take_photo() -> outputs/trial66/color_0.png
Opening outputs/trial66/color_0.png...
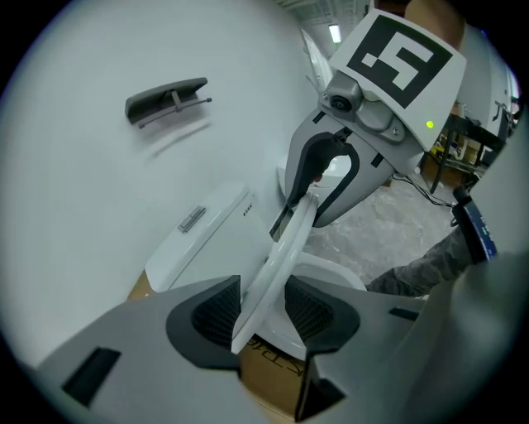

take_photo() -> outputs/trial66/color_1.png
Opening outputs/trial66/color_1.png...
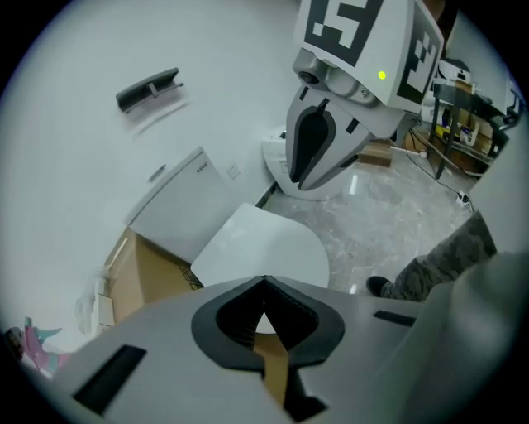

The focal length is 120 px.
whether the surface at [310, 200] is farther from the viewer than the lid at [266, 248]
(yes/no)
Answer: yes
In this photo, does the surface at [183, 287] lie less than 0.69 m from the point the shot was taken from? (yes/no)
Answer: yes
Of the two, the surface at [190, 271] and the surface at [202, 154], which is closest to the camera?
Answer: the surface at [202, 154]
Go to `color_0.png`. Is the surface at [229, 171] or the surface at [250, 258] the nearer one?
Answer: The closer one is the surface at [250, 258].
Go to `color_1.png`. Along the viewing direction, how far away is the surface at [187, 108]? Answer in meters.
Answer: Depth: 0.468 m.
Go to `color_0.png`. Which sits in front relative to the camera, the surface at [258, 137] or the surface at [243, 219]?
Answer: The closer one is the surface at [243, 219].
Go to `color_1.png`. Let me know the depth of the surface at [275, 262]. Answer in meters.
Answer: I'd say 0.360 m.
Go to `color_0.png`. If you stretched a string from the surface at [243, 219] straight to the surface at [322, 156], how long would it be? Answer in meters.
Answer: 0.283 m
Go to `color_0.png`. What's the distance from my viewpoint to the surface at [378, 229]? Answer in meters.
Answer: 0.805 m, roughly.
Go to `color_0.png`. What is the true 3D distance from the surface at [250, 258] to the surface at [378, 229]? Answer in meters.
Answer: Just about 1.040 m.
